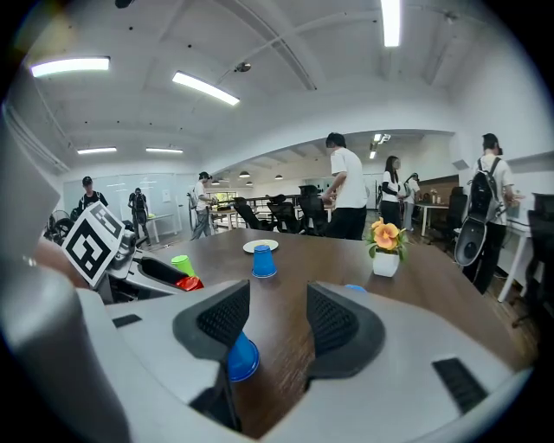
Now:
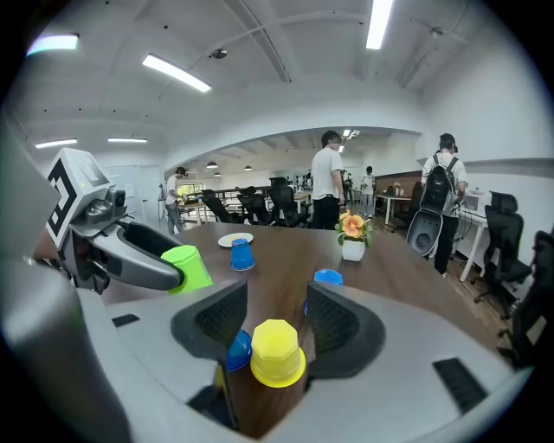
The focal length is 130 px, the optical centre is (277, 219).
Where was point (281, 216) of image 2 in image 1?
[311, 225]
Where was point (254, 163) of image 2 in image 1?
[285, 172]
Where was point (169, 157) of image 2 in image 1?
[203, 166]
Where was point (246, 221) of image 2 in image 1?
[275, 228]
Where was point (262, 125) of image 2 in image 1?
[291, 134]
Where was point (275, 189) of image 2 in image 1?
[305, 197]
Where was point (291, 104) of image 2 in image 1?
[318, 111]
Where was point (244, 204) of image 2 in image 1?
[274, 212]
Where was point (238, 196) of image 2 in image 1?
[268, 204]
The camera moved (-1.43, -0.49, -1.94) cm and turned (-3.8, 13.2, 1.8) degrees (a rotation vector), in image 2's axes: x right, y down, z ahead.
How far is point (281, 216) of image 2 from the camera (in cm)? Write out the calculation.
In image 1: (311, 225)
Lens distortion: small
Corrected for the turn = (311, 225) rotated by (3.8, -13.2, -1.8) degrees = (280, 216)
Parallax in x = 280 - 281 = -1 px, too small to triangulate
Estimated depth ≈ 213.5 cm
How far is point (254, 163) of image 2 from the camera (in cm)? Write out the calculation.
In image 1: (285, 172)
Lens distortion: small
Corrected for the turn = (285, 172) rotated by (3.8, -13.2, -1.8) degrees = (253, 161)
Parallax in y = 161 - 163 = -2 px, too small to triangulate
Estimated depth ≈ 473.3 cm
